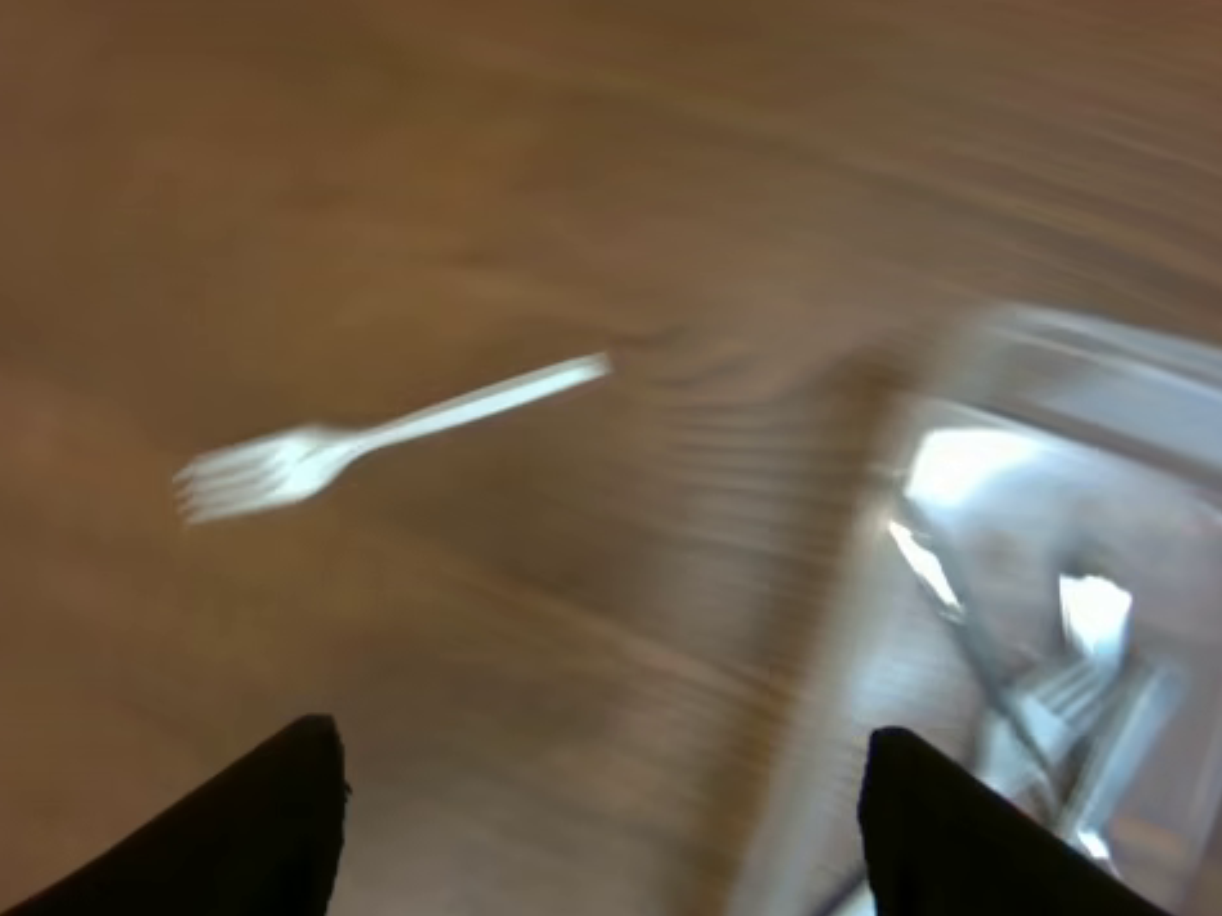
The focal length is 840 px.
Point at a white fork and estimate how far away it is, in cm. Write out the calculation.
Position in the image: (258, 474)
Opposite edges: (177, 498), (593, 380)
Apparent size = √((593 - 177)² + (498 - 380)²) = 432 px
Physical size ≈ 18.3 cm
Depth = focal length · physical size / apparent size = 840 · 18.3 / 432 = 35.6 cm
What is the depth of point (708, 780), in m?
0.33
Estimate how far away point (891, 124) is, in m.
0.34
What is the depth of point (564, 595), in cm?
34.1
